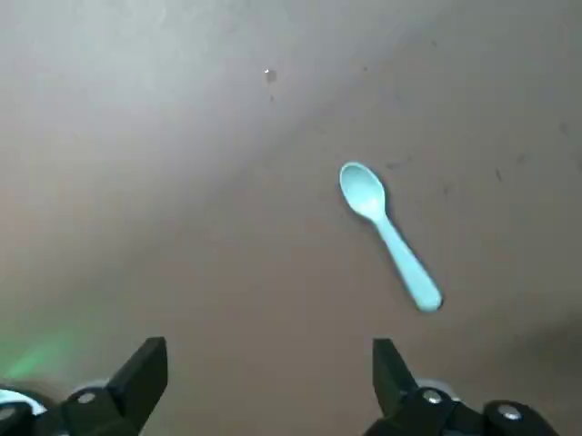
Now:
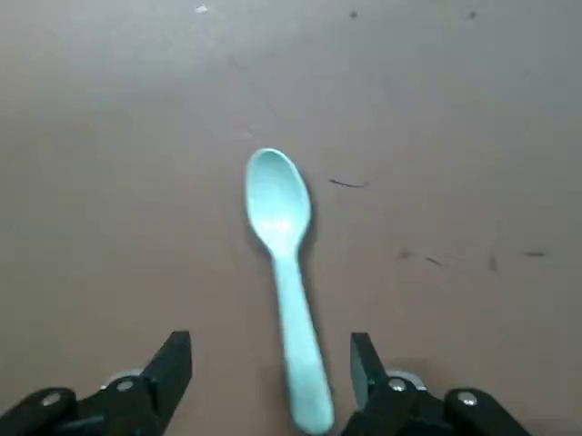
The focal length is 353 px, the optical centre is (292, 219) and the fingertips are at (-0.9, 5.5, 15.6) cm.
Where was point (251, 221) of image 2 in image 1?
[352, 207]
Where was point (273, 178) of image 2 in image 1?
[355, 179]
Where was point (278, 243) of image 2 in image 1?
[373, 213]
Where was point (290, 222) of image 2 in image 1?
[375, 198]
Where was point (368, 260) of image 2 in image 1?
[427, 201]
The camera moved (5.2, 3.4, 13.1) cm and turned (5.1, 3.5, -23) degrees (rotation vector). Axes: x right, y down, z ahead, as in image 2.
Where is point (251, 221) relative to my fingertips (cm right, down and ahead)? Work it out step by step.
In image 1: (352, 207)
Lens distortion: small
Without the rotation = (352, 207) rotated by (-5.1, -3.5, 23) degrees = (324, 258)
Parallax in x = 324 - 251 = 73 px
Pixels from centre = 324 - 292 = 32 px
Depth = (focal length · move right - pixels from centre · move ahead) / parallax = (353 · 5.2 - 32 · 13.1) / 73 = (1835.6 - 419.2) / 73 = 1416.4 / 73 = 19.4 cm
Right of the camera = (x - centre x) · depth / focal length = (251 - 292) · 19.4 / 353 = -2.3 cm
Down from the camera = (y - centre y) · depth / focal length = (221 - 219) · 19.4 / 353 = 0.1 cm
Offset = (right, down, depth) - fingertips = (-2.3, 0.1, 19.4) - (-0.9, 5.5, 15.6) = (-1.4, -5.4, 3.8) cm
Between the fingers? no
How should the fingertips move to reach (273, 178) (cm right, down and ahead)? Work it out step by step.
In image 1: (355, 179)
Lens distortion: small
Without the rotation = (355, 179) rotated by (-5.1, -3.5, 23) degrees = (338, 233)
Parallax in x = 338 - 273 = 65 px
Pixels from centre = 338 - 292 = 46 px
Depth = (focal length · move right - pixels from centre · move ahead) / parallax = (353 · 5.2 - 46 · 13.1) / 65 = (1835.6 - 602.6) / 65 = 1233 / 65 = 19.0 cm
Right of the camera = (x - centre x) · depth / focal length = (273 - 292) · 19.0 / 353 = -1.0 cm
Down from the camera = (y - centre y) · depth / focal length = (178 - 219) · 19.0 / 353 = -2.2 cm
Offset = (right, down, depth) - fingertips = (-1.0, -2.2, 19.0) - (-0.9, 5.5, 15.6) = (-0.1, -7.7, 3.4) cm
Between the fingers? no
